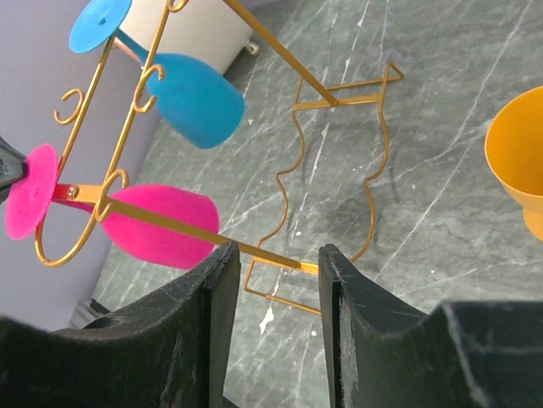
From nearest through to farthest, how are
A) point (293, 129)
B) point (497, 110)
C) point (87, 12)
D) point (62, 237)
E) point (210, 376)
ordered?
point (210, 376) → point (87, 12) → point (497, 110) → point (293, 129) → point (62, 237)

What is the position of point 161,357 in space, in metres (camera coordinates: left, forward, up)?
(0.018, 0.065, -0.025)

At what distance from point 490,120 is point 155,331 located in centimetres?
47.4

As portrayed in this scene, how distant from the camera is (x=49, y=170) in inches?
11.89

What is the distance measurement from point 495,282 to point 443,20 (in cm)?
36.1

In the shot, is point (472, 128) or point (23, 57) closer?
point (472, 128)

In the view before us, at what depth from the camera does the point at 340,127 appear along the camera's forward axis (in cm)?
57.8

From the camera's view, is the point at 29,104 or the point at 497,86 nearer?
the point at 497,86

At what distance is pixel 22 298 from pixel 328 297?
35.92 inches

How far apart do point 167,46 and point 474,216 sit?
1.749 ft

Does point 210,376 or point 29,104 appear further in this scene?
point 29,104

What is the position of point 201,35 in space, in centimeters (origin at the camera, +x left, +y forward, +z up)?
(11.9, 66.3, 28.6)

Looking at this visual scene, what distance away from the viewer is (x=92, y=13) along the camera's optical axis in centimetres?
35.1

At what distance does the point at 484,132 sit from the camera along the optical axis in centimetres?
43.6

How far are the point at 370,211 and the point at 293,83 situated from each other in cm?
29.5

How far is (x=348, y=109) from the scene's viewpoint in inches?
22.78

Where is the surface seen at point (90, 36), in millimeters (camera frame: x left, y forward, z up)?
(153, 335, 142)

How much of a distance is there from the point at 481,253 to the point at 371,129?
22.7cm

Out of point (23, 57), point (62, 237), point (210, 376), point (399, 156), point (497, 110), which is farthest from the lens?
point (62, 237)

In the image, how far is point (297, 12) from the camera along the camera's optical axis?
28.93 inches

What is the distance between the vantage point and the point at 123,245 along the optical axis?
0.380 metres

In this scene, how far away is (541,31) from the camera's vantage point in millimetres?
428

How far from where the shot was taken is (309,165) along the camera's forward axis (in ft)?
1.951
